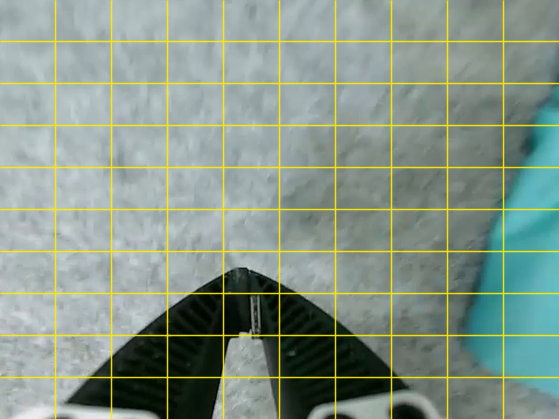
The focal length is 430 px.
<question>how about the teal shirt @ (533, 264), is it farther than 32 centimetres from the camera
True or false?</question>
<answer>false</answer>
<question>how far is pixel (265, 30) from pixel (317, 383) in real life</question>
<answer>10.6 centimetres</answer>
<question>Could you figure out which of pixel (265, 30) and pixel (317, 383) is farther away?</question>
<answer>pixel (265, 30)</answer>
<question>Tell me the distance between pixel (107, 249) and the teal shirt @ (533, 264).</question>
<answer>14.6 centimetres</answer>
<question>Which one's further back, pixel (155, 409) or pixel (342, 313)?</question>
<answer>pixel (342, 313)</answer>
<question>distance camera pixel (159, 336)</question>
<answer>9.8 centimetres</answer>
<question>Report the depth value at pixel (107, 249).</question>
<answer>15.0 centimetres</answer>
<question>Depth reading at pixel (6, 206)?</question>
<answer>14.4 centimetres</answer>
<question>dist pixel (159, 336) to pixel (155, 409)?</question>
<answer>2.1 centimetres</answer>
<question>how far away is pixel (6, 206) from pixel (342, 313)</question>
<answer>12.4 centimetres</answer>
